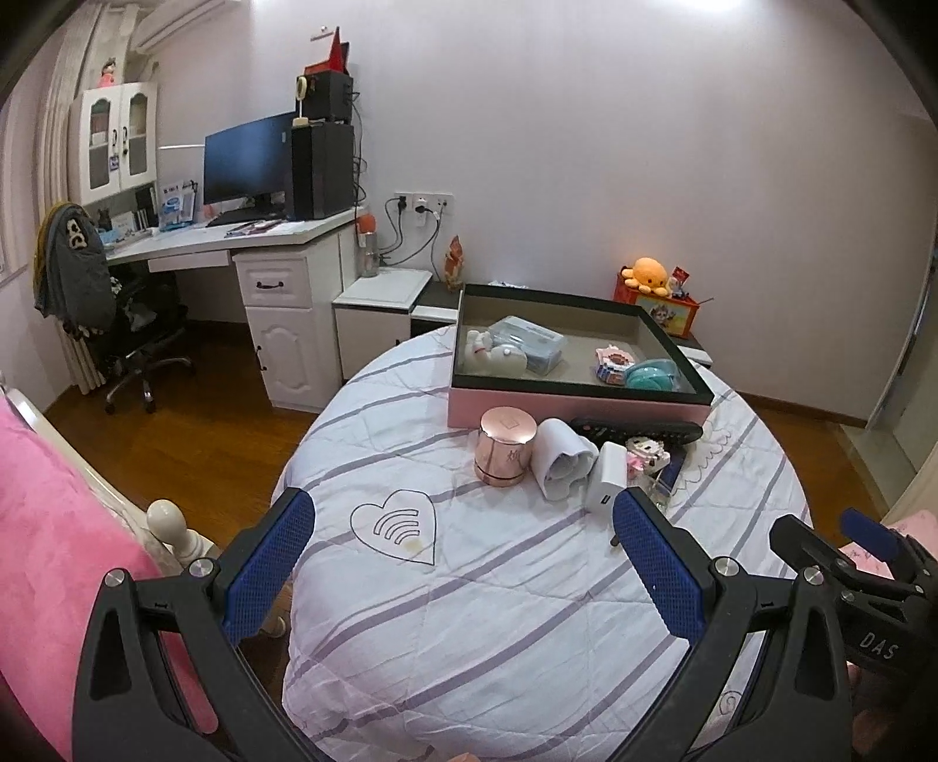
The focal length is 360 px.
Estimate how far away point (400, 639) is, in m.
0.178
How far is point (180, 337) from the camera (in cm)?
177.9
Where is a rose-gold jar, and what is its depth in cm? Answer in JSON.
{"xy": [505, 445], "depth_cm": 26.3}
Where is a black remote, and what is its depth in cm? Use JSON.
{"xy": [636, 429], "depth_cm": 31.0}
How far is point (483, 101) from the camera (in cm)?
106.8
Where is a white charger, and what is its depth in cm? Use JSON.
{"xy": [606, 483], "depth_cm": 25.2}
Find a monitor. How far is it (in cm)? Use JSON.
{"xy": [252, 159], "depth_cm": 112.7}
